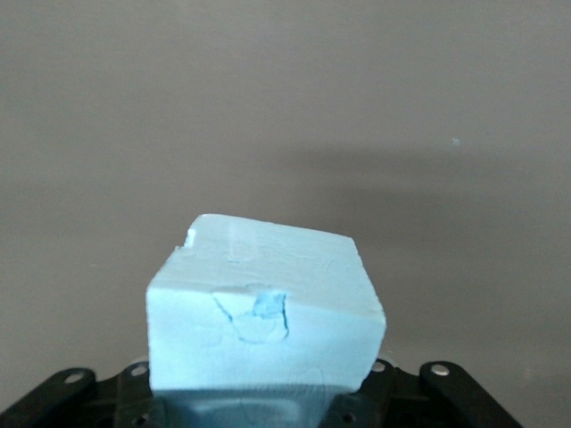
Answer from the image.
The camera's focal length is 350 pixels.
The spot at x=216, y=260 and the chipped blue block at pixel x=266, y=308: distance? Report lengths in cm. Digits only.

2.1

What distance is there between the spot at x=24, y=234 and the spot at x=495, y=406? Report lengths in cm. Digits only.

60.8

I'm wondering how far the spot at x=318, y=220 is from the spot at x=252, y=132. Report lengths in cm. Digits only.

15.3

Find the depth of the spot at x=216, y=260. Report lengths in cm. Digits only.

9.8

